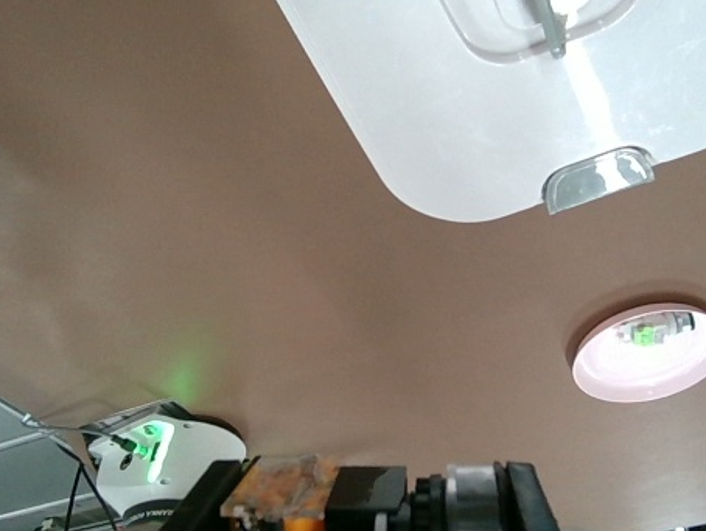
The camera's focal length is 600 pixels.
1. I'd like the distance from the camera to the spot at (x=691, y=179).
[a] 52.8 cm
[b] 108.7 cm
[a]
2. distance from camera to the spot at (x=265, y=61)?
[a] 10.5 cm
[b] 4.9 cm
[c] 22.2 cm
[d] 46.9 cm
[d]
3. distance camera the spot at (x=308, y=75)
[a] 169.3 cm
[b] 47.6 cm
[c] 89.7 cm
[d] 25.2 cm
[b]
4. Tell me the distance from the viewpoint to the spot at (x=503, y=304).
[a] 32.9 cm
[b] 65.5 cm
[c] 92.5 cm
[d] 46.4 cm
[b]
